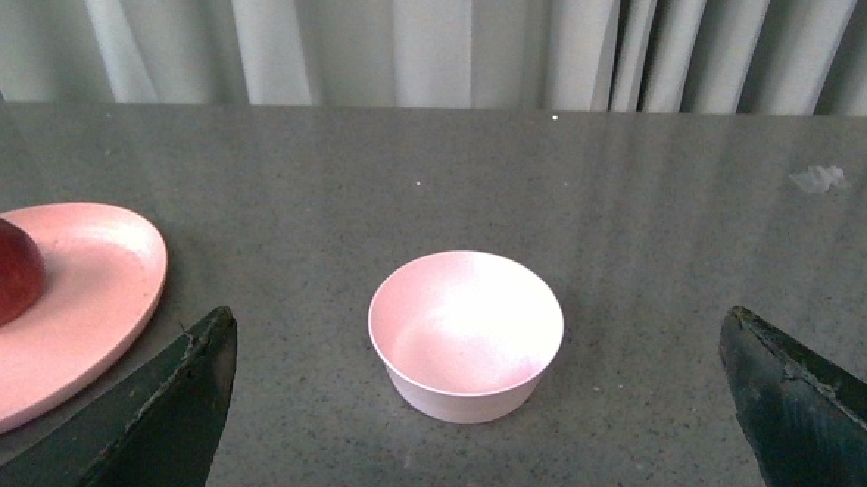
<question>When listing objects in order starting from the image's right edge, does the apple come after or before the gripper?</question>
<answer>after</answer>
<question>If the apple were slid right in the camera's view with the gripper held still, would the two get closer?</question>
<answer>yes</answer>
<question>Is a small rightward camera yaw a good way to centre the plate seen at (x=22, y=368)?</question>
<answer>no</answer>
